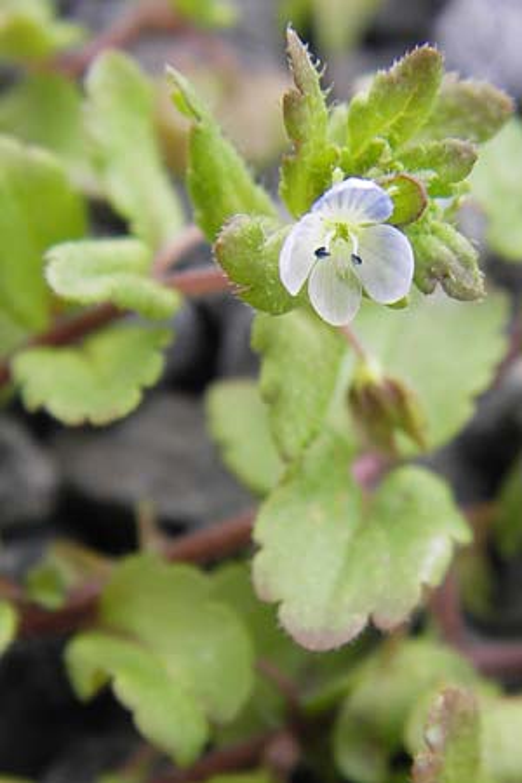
Q: What distance separates the flower petal at pixel x=300, y=253 from the stone at pixel x=150, y=467?
A) 37 mm B) 75 mm C) 18 mm D) 9 mm
A: A) 37 mm
Q: Please determine how far apart the green sepal at pixel x=305, y=133 and the white flower at pixel x=347, y=251 are. In mm, please.
A: 6 mm
Q: Out of the green sepal at pixel x=305, y=133 and the stone at pixel x=150, y=467, which is closer in?
A) the stone B) the green sepal
A: B) the green sepal
Q: distance the pale green leaf at pixel x=352, y=547 and the spot at pixel x=484, y=667
In mm, please.
A: 17 mm
Q: If I drew a straight line from the spot at pixel x=61, y=395 to the spot at pixel x=437, y=394, how long would it be (mm)?
A: 23 mm
Q: Is the spot at pixel x=437, y=394 nearer the camera than the white flower is?
A) No B) Yes
A: A) No
